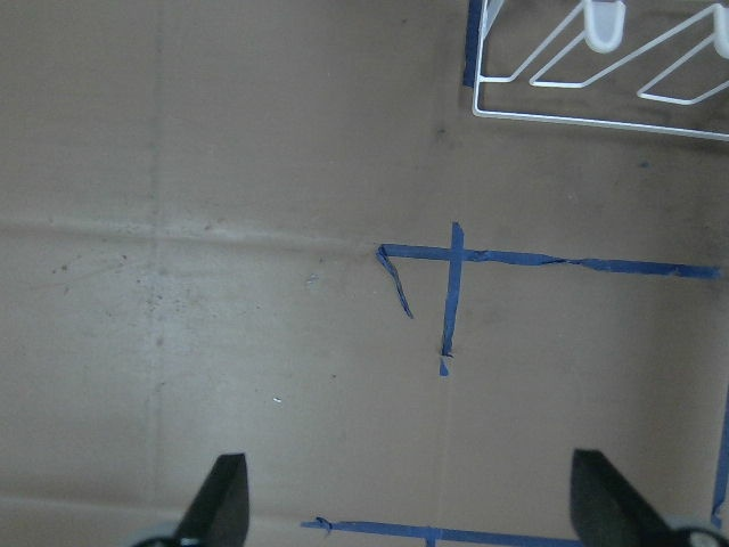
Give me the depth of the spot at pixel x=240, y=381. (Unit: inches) 17.8 inches
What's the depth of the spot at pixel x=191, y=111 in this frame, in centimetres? 43.5 centimetres
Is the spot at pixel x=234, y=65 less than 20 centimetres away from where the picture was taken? No
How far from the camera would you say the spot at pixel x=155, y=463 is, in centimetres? 46.2 centimetres
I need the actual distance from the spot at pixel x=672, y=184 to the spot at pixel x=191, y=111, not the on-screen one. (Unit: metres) 0.395 metres
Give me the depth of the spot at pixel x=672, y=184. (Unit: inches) 16.8 inches
